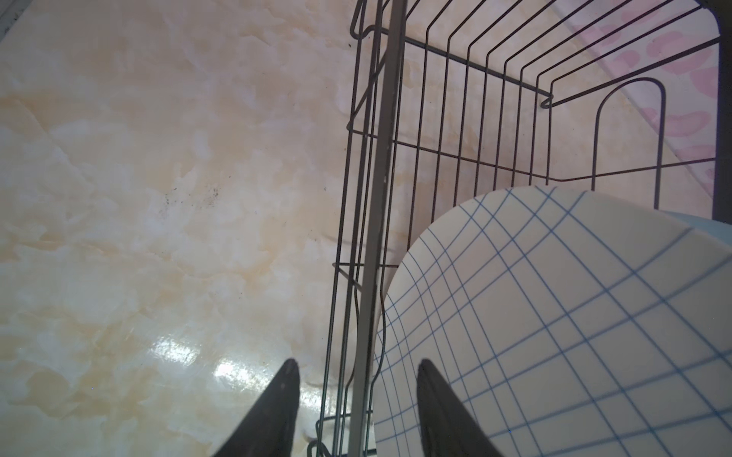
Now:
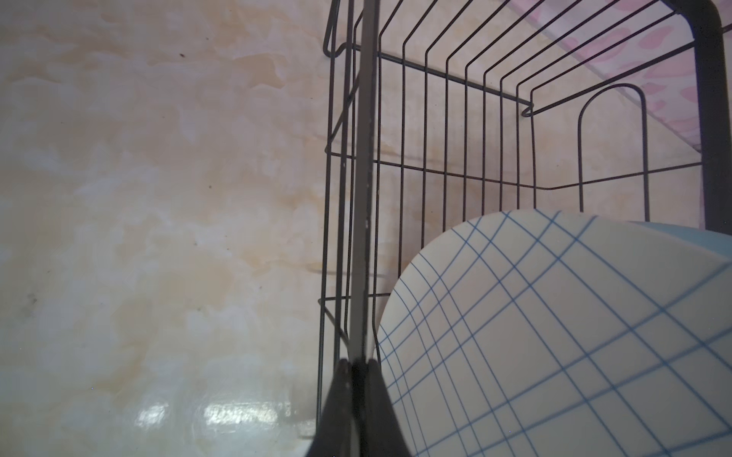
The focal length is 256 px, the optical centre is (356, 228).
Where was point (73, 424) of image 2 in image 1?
[216, 295]
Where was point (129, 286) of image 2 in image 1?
[276, 206]
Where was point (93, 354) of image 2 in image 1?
[241, 248]
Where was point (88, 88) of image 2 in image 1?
[285, 54]
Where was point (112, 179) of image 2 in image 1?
[284, 124]
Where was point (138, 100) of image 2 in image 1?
[314, 71]
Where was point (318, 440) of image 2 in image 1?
on the gripper
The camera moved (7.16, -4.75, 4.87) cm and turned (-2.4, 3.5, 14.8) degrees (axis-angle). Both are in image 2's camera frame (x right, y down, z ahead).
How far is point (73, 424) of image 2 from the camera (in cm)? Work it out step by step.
In image 1: (216, 295)
Lens distortion: small, but non-square pixels can throw off triangulation
Estimated depth ~ 17.2 cm
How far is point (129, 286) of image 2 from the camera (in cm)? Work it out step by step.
In image 1: (276, 206)
Lens distortion: small
Corrected for the turn = (276, 206) rotated by (2.4, -3.5, -14.8) degrees = (254, 218)
Shift in x = 254 - 129 = 125 px
Pixels from centre = 254 - 356 = -102 px
Depth = (focal length * move right - pixels from centre * move ahead) / shift = (256 * 7.16 - (-102) * 4.87) / 125 = (1832.96 - (-496.74)) / 125 = 2329.7 / 125 = 18.6 cm
